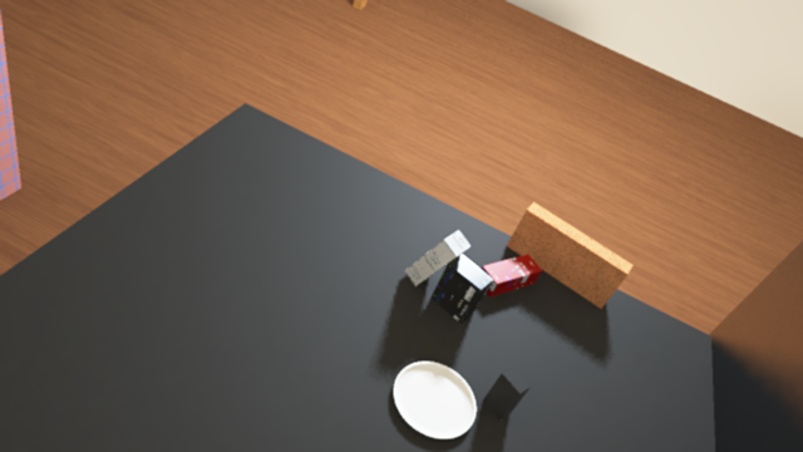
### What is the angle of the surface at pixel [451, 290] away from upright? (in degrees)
0

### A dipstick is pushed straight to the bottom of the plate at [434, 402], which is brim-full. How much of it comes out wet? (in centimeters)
0.8

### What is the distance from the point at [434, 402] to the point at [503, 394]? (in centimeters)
10.9

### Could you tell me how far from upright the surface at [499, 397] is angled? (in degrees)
0

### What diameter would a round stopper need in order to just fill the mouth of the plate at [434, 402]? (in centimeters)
13.0

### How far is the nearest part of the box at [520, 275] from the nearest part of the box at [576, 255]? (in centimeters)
3.5

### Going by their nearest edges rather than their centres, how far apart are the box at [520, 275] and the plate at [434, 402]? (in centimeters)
21.4

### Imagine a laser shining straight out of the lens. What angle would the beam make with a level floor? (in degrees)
39

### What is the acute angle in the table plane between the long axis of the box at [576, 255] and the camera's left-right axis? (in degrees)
33

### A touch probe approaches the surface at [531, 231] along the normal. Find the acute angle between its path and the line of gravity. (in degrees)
90

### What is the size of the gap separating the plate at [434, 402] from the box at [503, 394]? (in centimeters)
2.0

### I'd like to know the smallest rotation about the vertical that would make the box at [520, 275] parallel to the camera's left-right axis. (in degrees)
32

